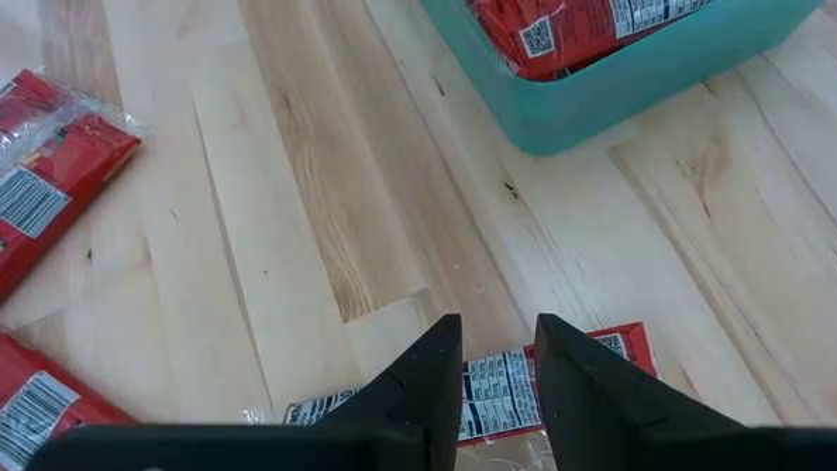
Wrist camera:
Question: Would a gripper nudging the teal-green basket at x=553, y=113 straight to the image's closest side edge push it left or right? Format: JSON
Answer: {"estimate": "right"}

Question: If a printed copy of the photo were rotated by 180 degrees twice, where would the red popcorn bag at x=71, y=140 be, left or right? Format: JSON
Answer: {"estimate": "left"}

